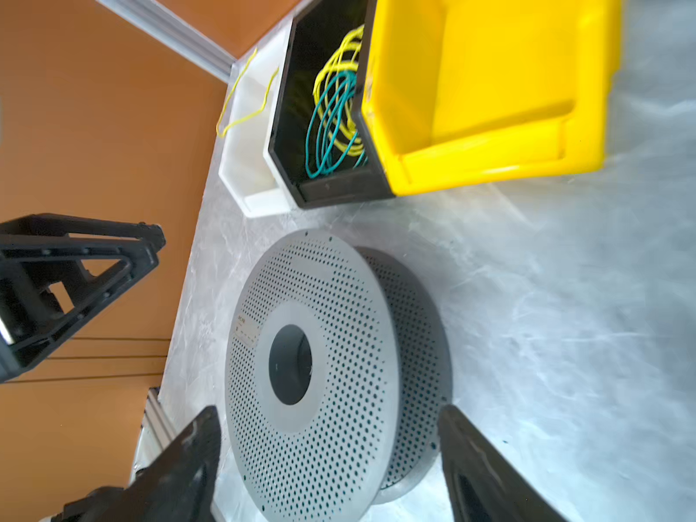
For the black bin at x=328, y=18 to reach the spool at x=339, y=366, which vertical direction in the image does it need to move? Answer in JSON. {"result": "down"}
Image-space vertical direction needed to move the white bin at x=249, y=175 onto the spool at x=339, y=366: up or down? Answer in JSON. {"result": "down"}
With the camera as the reference point, is the spool at x=339, y=366 farther or closer than the black bin at x=328, y=18? Answer in JSON. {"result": "closer"}
Would the fingertips stop short of being level with the white bin at x=249, y=175 if the gripper moved 200 millimeters the way it points? Answer in JSON. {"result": true}
jaws right of the white bin at x=249, y=175? Answer in JSON. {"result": true}
